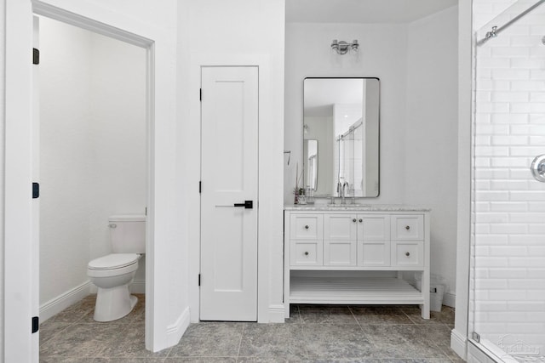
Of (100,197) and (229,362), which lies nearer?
(229,362)

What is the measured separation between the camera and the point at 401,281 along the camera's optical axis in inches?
108

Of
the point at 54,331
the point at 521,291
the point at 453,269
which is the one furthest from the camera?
the point at 453,269

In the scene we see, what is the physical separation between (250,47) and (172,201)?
135cm

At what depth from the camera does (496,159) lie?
1.80 meters

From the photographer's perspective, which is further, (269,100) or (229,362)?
(269,100)

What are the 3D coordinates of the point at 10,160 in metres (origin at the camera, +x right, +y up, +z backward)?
(-1.26, 0.10, -1.42)

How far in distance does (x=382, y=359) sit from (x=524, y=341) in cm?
83

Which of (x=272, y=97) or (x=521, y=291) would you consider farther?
(x=272, y=97)

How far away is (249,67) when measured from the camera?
2314 mm

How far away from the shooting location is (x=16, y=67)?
1.43 metres

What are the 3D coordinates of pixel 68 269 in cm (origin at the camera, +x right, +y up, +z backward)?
(-180, -78, -260)

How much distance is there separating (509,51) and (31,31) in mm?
2650

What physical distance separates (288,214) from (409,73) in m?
1.88

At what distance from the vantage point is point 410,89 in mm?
2900

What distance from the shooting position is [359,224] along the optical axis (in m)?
2.41

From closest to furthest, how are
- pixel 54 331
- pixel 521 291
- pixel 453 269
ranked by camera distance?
1. pixel 521 291
2. pixel 54 331
3. pixel 453 269

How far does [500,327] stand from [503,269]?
13.8 inches

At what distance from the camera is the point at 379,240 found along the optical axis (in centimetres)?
240

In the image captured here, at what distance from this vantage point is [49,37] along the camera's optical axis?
7.90ft

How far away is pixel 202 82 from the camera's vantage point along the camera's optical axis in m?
2.31

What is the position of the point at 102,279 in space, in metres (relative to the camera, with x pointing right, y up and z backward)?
(-1.30, -0.75, -2.25)

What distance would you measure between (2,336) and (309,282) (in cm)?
208
